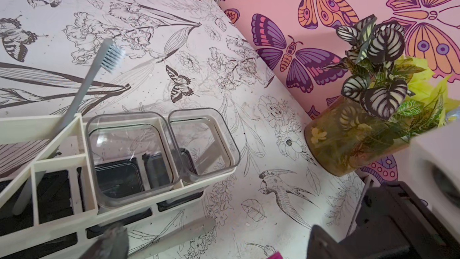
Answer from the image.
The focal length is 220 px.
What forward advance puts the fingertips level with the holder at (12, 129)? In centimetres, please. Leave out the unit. 8.2
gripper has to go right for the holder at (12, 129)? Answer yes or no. no
